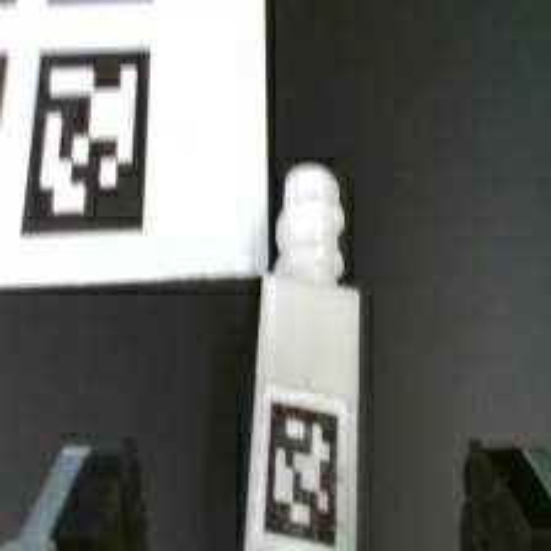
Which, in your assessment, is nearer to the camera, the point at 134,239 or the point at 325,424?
the point at 325,424

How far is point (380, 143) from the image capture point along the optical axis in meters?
0.164

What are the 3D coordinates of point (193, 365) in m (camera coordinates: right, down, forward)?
(-0.032, 0.020, 0.144)

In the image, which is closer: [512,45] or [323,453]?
[323,453]

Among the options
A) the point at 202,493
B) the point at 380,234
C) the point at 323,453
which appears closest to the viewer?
the point at 323,453

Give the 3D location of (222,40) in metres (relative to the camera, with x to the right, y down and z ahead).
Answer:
(-0.025, -0.057, 0.172)

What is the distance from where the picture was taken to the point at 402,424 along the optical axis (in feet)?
0.462

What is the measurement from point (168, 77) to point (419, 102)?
10.8 cm

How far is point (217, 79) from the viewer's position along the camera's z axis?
6.61 inches

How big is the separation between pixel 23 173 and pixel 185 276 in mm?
72

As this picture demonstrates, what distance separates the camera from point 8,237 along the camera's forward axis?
153 millimetres

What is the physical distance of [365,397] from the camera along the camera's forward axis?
0.143 m

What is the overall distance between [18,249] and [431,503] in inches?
6.42

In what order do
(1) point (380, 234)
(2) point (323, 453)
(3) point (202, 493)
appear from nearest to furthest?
1. (2) point (323, 453)
2. (3) point (202, 493)
3. (1) point (380, 234)

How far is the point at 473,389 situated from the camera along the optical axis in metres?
0.144

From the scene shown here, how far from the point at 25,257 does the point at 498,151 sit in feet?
0.631

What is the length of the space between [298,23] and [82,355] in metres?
0.118

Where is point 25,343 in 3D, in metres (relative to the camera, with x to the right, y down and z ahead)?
(-0.094, 0.015, 0.145)

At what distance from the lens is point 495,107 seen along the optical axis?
0.168m

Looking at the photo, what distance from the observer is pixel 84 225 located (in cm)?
15.4

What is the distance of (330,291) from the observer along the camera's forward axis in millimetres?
119

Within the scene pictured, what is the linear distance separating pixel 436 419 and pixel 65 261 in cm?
14.4

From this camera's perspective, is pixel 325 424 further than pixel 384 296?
No
